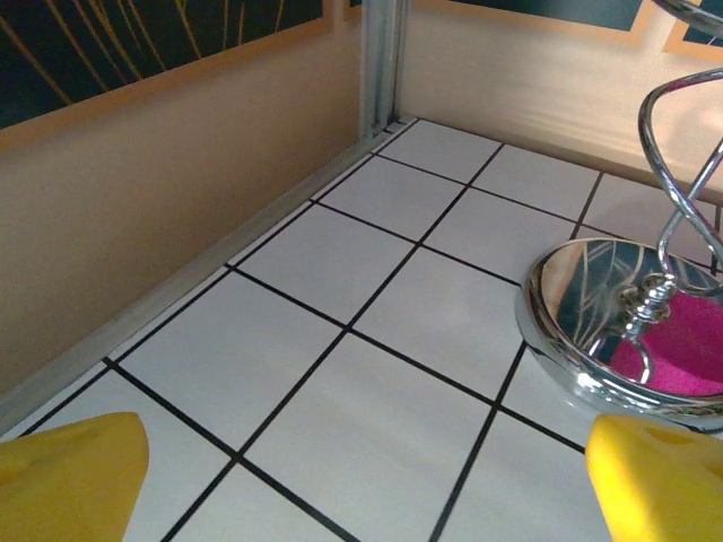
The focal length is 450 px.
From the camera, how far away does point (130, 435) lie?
8.8 cm

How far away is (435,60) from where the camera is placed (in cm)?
48.9

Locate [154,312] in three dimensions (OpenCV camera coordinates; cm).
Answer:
(-13.8, 2.6, 30.0)

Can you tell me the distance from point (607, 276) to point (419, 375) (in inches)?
5.89

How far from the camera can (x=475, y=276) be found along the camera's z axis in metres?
0.32

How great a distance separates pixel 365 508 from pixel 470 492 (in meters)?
0.05

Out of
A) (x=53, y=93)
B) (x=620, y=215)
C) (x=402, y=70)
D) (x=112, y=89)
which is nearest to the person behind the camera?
(x=53, y=93)

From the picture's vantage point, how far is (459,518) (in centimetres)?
20.6

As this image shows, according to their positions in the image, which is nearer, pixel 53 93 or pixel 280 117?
pixel 53 93

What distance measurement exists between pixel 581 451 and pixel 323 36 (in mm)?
400

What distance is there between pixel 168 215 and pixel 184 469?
0.630 feet

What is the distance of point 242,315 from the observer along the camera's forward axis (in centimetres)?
29.3

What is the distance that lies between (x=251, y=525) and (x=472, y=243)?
246 mm

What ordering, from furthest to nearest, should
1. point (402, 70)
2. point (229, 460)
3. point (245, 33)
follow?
1. point (402, 70)
2. point (245, 33)
3. point (229, 460)

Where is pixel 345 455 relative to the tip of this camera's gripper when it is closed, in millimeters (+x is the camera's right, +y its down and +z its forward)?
(-9, 58, 132)

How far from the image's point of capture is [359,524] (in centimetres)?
20.3

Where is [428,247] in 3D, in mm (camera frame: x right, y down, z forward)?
(53, -20, 346)

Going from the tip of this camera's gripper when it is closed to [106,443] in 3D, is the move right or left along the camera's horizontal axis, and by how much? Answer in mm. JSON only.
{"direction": "left", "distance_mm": 48}

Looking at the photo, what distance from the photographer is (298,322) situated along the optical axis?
28.9 centimetres

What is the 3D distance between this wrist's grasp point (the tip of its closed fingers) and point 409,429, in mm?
153

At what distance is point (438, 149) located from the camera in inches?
18.00

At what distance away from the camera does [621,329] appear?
0.27m

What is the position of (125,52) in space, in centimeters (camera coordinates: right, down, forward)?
(-14.5, -13.8, 27.6)

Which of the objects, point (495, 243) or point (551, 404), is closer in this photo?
point (551, 404)

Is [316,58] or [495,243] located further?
[316,58]

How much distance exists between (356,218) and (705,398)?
0.843 ft

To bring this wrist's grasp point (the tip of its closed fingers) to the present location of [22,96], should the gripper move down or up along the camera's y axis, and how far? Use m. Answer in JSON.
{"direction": "up", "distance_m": 0.128}
